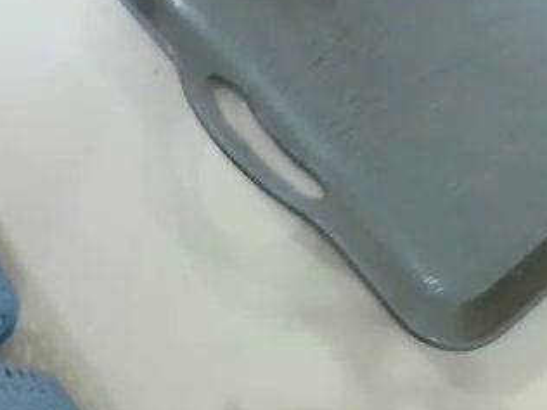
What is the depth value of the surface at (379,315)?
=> 294mm
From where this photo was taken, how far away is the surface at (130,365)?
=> 308mm
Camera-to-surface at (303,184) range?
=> 309mm
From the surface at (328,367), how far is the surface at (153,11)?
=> 210mm
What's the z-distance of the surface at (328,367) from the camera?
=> 292mm
